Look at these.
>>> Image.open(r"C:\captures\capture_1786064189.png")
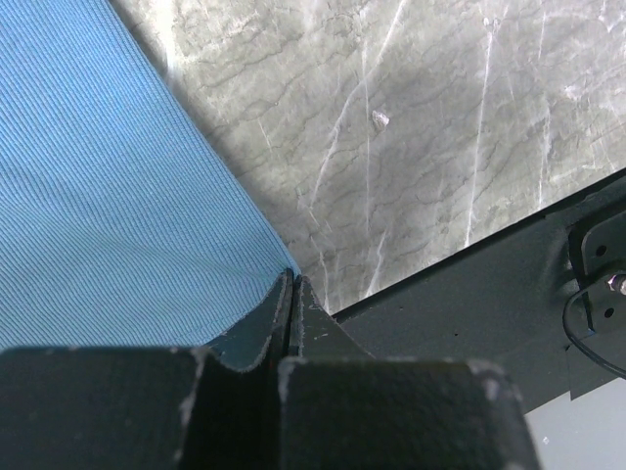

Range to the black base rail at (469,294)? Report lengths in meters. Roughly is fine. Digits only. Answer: 0.19
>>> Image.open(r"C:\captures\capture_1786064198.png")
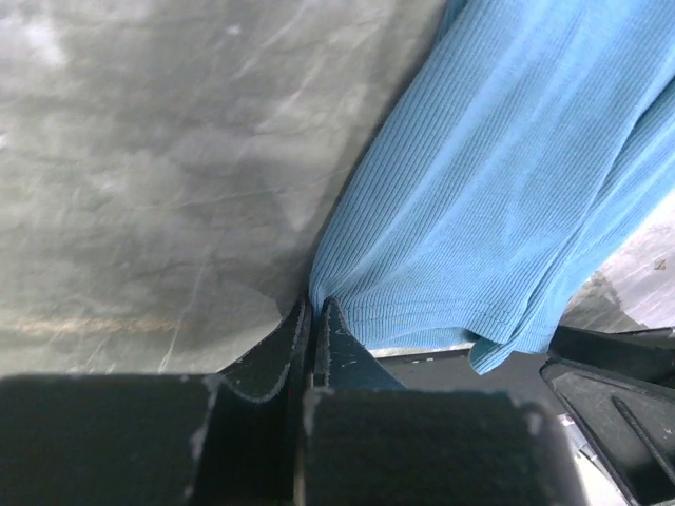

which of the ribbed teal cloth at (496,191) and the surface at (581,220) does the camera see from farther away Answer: surface at (581,220)
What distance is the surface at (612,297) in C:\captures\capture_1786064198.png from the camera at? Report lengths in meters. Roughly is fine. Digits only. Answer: 0.29
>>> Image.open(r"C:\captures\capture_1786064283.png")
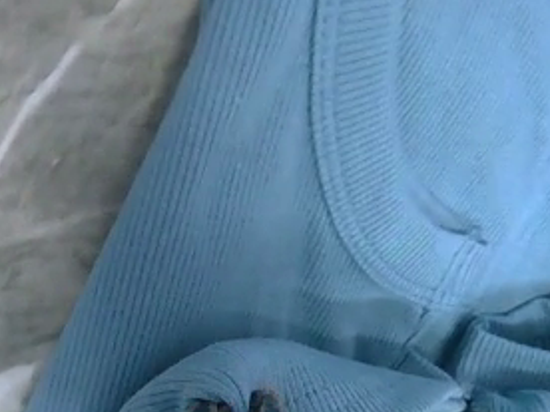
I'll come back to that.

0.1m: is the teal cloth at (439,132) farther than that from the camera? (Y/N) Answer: Y
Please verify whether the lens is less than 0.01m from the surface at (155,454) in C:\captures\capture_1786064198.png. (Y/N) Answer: N
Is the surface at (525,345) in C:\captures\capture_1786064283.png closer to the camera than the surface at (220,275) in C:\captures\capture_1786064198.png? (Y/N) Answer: N
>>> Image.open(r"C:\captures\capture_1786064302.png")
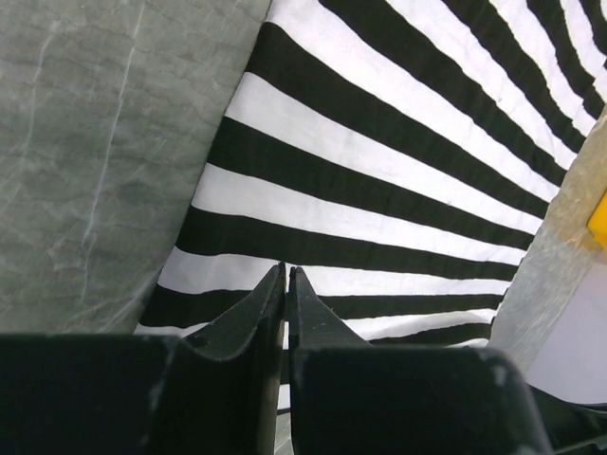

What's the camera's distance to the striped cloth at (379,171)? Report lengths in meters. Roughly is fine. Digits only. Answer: 0.22
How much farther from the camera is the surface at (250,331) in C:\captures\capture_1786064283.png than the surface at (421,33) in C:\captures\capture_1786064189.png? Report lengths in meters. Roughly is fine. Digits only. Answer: 0.03
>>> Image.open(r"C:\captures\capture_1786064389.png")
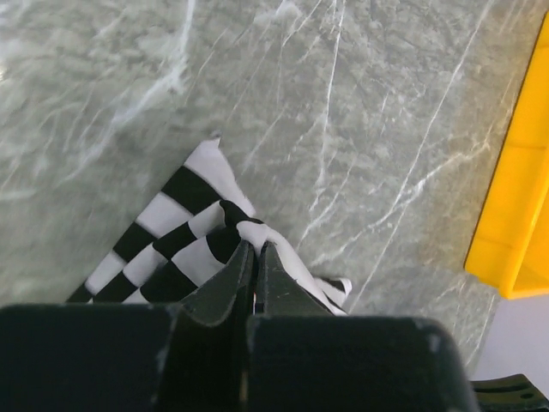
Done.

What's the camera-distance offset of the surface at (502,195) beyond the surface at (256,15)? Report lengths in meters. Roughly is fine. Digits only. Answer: 0.23
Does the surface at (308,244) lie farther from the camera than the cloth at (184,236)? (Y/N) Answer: Y
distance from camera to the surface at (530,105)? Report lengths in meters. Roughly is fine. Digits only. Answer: 0.41
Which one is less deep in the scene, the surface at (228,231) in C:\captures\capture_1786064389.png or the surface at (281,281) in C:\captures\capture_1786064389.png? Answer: surface at (281,281) in C:\captures\capture_1786064389.png
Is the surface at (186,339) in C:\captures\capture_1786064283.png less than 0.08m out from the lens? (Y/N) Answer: N
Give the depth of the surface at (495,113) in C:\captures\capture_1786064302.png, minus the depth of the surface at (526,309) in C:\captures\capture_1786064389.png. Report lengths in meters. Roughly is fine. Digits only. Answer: -0.31
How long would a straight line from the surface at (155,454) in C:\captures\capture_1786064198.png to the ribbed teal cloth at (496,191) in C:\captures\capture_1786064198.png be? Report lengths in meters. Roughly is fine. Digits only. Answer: 0.14
